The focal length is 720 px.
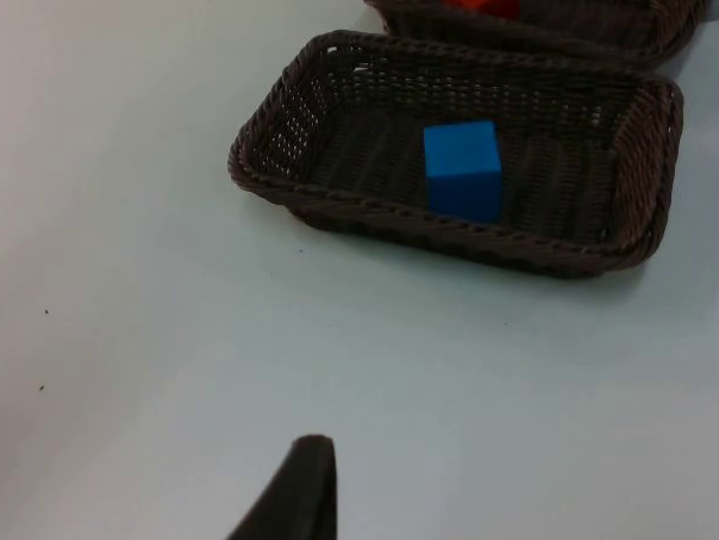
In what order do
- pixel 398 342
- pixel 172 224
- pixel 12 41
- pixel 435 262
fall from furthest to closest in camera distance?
pixel 12 41, pixel 172 224, pixel 435 262, pixel 398 342

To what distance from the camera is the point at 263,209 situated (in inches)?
22.35

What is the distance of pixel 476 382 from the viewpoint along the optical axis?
449mm

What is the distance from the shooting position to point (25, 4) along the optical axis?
0.813 metres

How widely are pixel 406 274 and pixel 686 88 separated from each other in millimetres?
308

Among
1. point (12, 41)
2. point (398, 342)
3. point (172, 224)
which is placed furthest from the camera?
point (12, 41)

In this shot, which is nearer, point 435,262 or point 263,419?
point 263,419

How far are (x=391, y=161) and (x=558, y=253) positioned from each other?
181 millimetres

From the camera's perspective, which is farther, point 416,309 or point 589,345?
point 416,309

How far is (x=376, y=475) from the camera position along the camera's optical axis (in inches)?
16.30

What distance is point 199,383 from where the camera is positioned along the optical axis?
18.37 inches

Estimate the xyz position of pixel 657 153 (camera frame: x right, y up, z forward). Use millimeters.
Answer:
(196, 77, 482)

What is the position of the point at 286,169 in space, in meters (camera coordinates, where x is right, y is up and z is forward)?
(-0.056, 0.076, 0.555)

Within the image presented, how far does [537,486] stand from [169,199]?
357 millimetres

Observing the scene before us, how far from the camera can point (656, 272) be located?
0.492m

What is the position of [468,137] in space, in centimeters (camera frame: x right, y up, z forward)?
(7.5, 9.1, 50.4)

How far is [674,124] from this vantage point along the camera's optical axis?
0.495m

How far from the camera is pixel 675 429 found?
0.416m

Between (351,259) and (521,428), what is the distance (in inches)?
6.87

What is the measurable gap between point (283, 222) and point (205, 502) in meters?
0.223

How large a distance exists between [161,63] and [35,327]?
0.315 metres

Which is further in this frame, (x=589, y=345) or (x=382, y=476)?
(x=589, y=345)

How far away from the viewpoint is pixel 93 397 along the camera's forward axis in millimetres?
467
